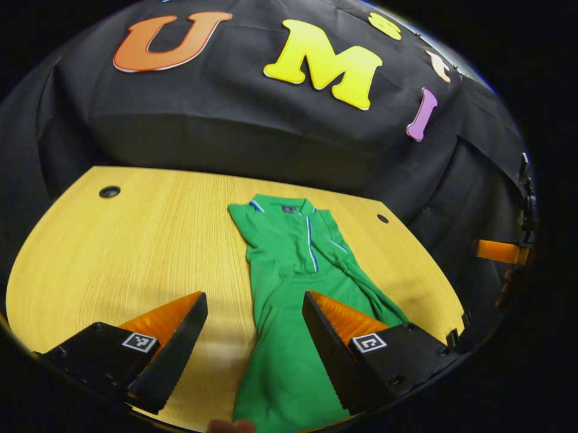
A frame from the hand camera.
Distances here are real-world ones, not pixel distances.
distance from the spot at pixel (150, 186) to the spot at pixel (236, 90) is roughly 33.5 cm
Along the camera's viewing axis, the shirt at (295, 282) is 26.8 cm out.
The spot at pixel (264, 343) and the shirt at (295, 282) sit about 11.3 cm from each other.
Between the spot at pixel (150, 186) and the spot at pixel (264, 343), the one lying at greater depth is the spot at pixel (150, 186).
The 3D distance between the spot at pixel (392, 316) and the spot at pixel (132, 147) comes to 71.2 cm.
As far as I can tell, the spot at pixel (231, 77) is 33.5 cm from the camera.
